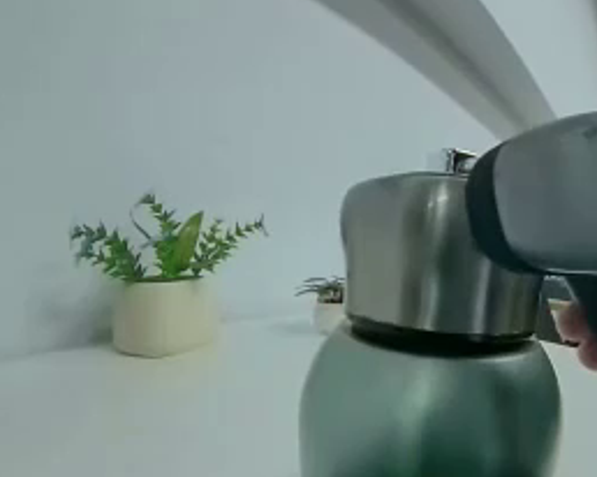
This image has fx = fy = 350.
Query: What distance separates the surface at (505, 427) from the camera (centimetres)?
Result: It's about 4.9 centimeters away.
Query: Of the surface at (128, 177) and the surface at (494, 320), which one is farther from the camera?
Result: The surface at (128, 177) is more distant.
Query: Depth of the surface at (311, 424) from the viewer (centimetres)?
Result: Close to 7.0 centimeters.
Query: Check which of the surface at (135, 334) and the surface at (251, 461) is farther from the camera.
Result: Probably the surface at (135, 334).
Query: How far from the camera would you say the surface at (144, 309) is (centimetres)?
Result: 38.4 centimeters from the camera.
